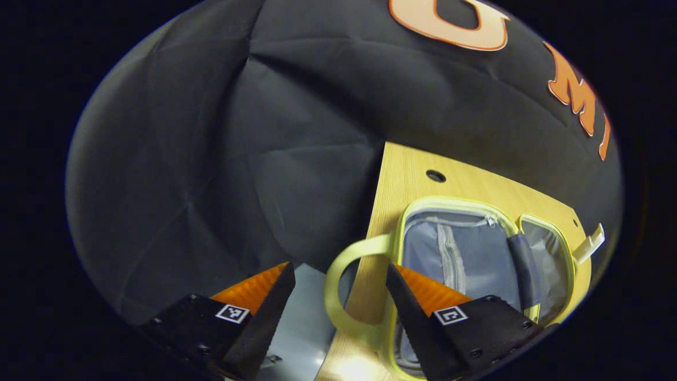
Which of these is closer to the viewer: the wooden table at pixel 413,184 or the spot at 272,277?
Answer:
spot at 272,277
Give me the depth of the spot at 464,182. [centimeters] Leave out the unit.
Answer:
42.0
Tell me the distance from the viewpoint to the spot at 308,127. [centimeters] Leave out the unit.
Answer:
48.6
How far is the wooden table at pixel 413,184 away from the spot at 351,179? [centimeters] Leave out the unit.
Answer:
24.3
Which one is less deep in the scene, the small suitcase at pixel 465,254 or the spot at 380,218?
Answer:
small suitcase at pixel 465,254
Please report the distance between the lens and the spot at 351,179. [centimeters] Leave out the unit.
Answer:
59.9
